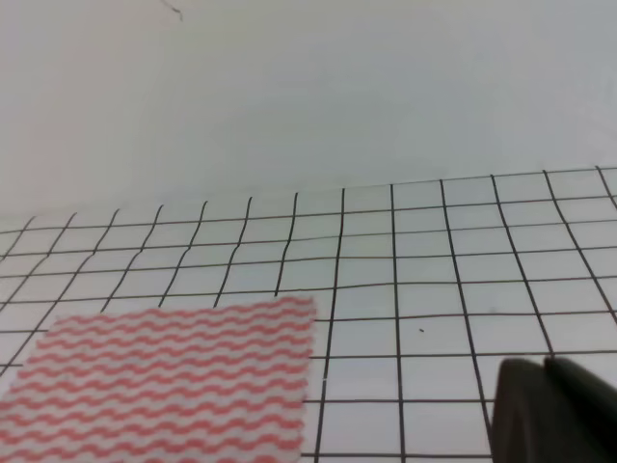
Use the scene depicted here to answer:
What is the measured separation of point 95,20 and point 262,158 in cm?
19.7

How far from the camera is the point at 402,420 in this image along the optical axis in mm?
355

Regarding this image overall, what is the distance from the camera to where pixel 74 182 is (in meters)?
0.629

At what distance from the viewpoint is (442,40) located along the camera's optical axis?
0.527 metres

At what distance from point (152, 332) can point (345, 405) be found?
0.164 meters

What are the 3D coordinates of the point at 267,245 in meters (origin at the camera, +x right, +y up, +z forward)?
(-0.029, 0.003, 0.541)

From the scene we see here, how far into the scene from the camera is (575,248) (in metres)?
0.480

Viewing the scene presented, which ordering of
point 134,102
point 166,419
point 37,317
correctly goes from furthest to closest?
point 134,102, point 37,317, point 166,419

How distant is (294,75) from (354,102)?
63 millimetres

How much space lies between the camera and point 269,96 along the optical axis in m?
0.565

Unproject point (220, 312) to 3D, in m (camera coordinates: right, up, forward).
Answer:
(-0.061, -0.050, 0.461)

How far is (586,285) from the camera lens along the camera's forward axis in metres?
0.439

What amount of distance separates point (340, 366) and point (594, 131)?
14.09 inches

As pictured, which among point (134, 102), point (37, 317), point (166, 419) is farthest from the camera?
point (134, 102)

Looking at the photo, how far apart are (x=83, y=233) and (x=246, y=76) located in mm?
229

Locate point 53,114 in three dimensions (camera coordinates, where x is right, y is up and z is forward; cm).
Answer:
(-24.1, 13.3, 58.3)

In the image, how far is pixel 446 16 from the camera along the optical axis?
515 millimetres

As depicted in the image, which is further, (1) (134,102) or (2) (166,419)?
(1) (134,102)

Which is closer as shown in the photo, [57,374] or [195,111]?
[57,374]

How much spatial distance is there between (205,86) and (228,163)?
8.3cm

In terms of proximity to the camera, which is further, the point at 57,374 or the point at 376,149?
the point at 376,149

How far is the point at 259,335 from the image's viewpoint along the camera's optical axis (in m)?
0.433

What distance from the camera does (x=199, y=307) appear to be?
47.5 cm
